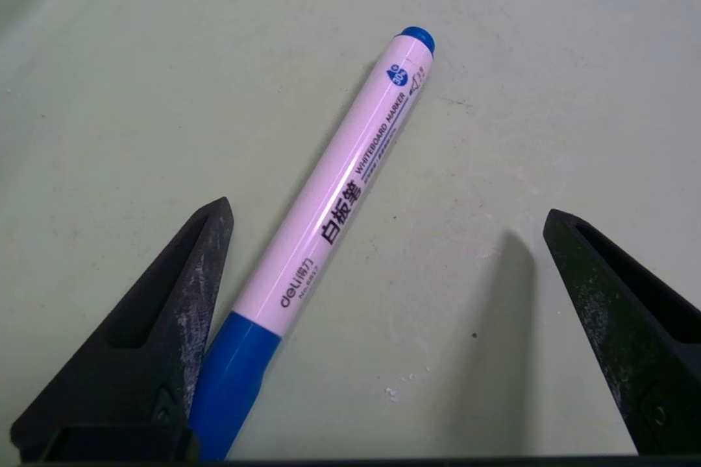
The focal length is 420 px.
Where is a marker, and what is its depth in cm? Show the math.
Location: (326, 220)
Endpoints: (279, 226), (331, 253)
Apparent span = √((331 − 279)² + (253 − 226)²) = 59 px
Real span ≈ 1.4 cm
Depth = focal length × real span / apparent span = 420 × 1.4 / 59 = 10.0 cm
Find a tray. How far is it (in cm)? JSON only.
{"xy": [528, 97], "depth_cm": 13.1}
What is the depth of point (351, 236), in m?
0.114
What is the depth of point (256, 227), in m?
0.111
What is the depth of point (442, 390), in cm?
10.8
